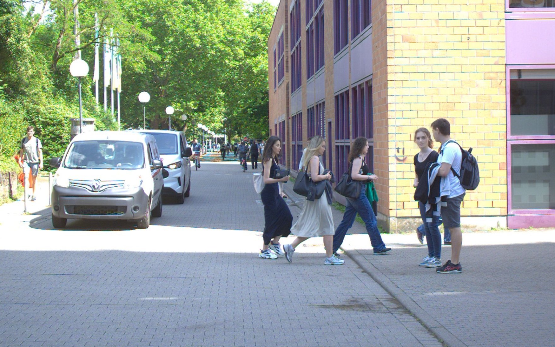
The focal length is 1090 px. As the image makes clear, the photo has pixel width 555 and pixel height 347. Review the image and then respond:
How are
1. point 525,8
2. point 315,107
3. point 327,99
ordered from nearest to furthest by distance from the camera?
1. point 525,8
2. point 327,99
3. point 315,107

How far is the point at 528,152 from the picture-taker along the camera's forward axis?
18.5 metres

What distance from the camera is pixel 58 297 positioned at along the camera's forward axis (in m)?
10.8

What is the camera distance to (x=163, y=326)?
913 centimetres

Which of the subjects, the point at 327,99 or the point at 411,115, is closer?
the point at 411,115

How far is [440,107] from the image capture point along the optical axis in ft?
59.6

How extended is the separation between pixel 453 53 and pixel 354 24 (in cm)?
1000

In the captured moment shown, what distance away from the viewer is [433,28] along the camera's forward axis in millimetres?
18180

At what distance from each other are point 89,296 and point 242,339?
2.83m

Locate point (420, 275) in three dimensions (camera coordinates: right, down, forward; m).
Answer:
(1.68, 1.19, 12.79)

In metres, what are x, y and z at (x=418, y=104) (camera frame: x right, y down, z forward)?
(2.36, -1.15, 18.18)

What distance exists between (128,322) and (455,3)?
10621mm

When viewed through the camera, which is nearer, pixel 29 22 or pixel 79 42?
pixel 29 22

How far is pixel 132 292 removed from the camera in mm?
11281

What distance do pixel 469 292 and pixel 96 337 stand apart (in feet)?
14.2

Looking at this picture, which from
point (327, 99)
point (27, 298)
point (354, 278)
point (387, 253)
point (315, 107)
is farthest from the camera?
point (315, 107)

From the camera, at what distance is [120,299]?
1072 cm

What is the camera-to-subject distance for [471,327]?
9.14 meters

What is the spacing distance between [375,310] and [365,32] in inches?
561

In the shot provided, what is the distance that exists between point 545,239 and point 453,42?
12.0 ft

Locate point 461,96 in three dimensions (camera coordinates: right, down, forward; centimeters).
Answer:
(308, -127, 1821)

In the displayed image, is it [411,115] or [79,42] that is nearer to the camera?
[411,115]

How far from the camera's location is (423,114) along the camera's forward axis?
18.2 m
